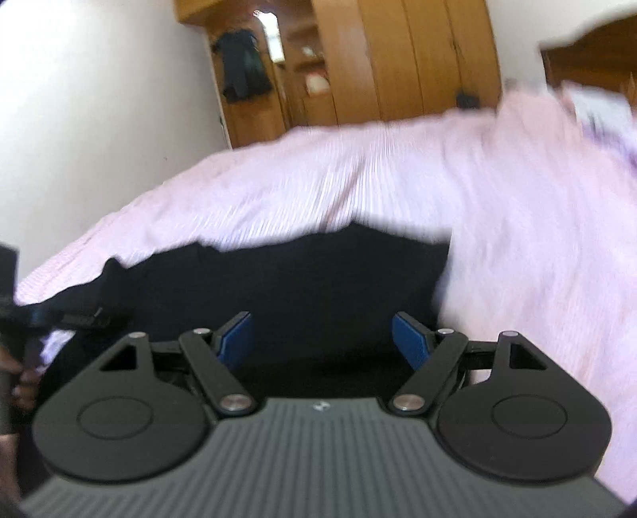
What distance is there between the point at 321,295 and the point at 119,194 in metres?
2.53

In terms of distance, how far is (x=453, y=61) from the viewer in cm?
229.3

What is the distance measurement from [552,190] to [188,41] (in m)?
3.98

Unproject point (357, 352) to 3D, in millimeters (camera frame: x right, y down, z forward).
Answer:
(25, 72, 207)

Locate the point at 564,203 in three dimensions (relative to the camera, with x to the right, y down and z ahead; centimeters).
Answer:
(35.2, -7.1, 32.6)

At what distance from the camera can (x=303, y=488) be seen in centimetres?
3.6

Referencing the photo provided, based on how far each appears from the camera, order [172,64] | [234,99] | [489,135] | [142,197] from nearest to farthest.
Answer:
[489,135] < [142,197] < [172,64] < [234,99]

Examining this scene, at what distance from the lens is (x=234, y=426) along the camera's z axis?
50mm

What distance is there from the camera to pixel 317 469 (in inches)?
1.58

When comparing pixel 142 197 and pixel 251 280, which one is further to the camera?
pixel 142 197

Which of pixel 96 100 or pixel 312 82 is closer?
pixel 96 100

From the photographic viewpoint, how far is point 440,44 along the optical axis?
88.02 inches

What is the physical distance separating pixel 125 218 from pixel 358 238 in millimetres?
799

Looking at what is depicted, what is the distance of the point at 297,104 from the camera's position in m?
3.17

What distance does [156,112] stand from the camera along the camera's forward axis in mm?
2443

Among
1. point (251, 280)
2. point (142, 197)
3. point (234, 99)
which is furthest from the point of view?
point (234, 99)

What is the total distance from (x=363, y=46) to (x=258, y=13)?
145.1 centimetres

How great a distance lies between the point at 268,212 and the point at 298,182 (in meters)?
0.17

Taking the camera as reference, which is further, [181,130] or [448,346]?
[181,130]

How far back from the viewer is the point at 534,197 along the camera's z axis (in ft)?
1.15

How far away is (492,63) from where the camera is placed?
2.19 m

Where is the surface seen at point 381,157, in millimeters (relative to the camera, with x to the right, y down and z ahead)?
(149, -240, 723)

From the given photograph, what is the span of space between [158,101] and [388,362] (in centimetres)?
325.6
